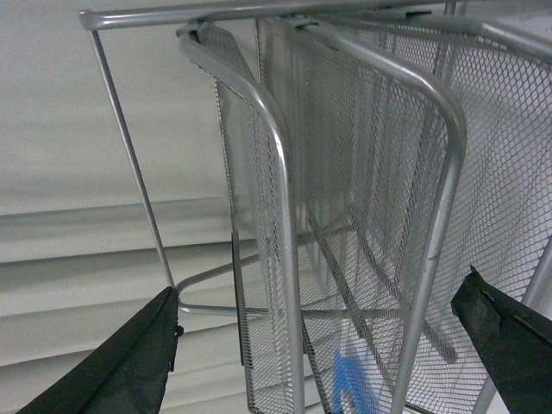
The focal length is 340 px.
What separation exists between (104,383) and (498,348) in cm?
9.1

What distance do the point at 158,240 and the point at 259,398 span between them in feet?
0.58

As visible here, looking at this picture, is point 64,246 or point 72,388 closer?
point 72,388

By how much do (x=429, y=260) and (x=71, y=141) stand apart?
438mm

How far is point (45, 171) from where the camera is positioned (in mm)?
426

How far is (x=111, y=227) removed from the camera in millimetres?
468

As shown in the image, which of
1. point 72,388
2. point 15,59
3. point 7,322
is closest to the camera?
point 72,388

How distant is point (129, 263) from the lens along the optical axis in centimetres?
49.4

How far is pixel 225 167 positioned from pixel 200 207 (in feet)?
0.23

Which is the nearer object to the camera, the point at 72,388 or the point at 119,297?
the point at 72,388

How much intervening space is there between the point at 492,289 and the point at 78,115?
1.463 feet

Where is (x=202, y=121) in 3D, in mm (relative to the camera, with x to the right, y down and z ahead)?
(-93, -113, 431)

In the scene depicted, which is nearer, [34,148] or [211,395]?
[34,148]

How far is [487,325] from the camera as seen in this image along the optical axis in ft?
0.29

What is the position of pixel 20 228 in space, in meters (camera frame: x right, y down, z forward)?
(-0.333, 0.022, 0.442)

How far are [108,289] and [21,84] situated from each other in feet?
0.92

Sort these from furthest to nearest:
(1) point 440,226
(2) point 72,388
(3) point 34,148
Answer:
(3) point 34,148
(1) point 440,226
(2) point 72,388

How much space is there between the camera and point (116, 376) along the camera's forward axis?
2.73 inches

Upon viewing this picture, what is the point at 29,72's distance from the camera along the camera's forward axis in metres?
0.37

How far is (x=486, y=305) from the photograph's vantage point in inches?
3.46

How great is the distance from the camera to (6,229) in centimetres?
43.8

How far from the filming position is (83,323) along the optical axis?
52.5 centimetres

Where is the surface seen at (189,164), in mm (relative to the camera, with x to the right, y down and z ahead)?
(-116, -63, 458)
